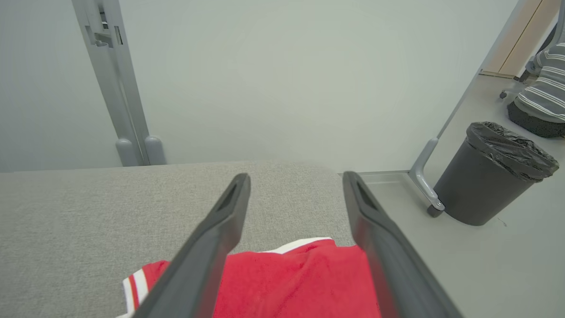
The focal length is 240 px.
the grey post at column 109, row 76 distance to camera - 52 cm
more distant: the spot at column 289, row 190 or the black bin at column 488, row 185 - The black bin at column 488, row 185
depth at the spot at column 304, row 275 - 20 cm
distance from the black bin at column 488, row 185 to the grey post at column 109, row 76 - 117 cm
the spot at column 83, row 51 depth estimate - 48 cm
